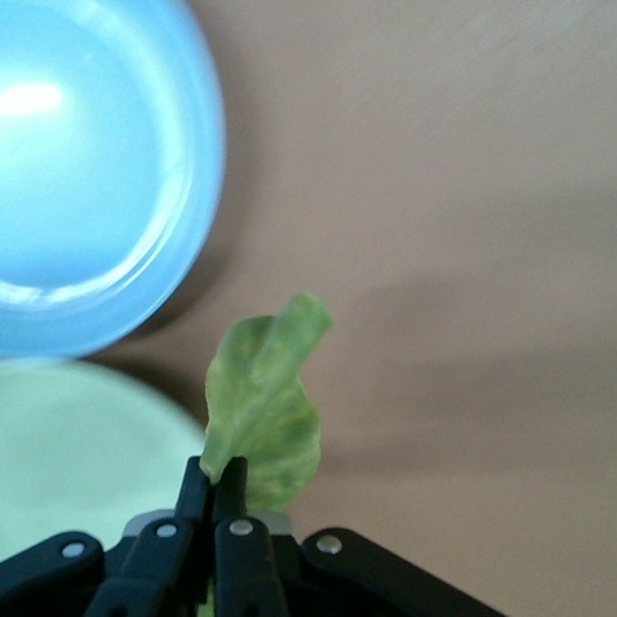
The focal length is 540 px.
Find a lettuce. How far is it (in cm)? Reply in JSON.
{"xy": [263, 417], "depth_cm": 15.9}
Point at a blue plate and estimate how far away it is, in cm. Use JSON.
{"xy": [17, 149], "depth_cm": 25.1}
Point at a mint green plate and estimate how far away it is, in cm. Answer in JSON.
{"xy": [30, 473], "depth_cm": 30.0}
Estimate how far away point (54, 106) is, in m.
0.243
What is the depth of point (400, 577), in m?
0.098
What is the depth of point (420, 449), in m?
0.276
